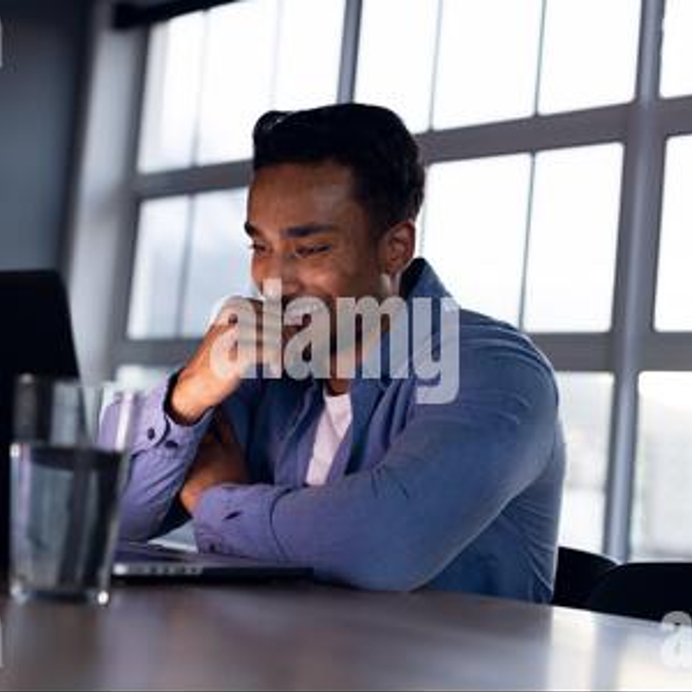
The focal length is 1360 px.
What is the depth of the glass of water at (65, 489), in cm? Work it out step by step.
Edges: (76, 379), (57, 598)
Actual size ≈ 14.4 cm
Apparent size = √((76 − 57)² + (598 − 379)²) = 220 px
Depth = focal length × actual size ÷ apparent size = 1360 × 14.4 ÷ 220 = 89.0 cm
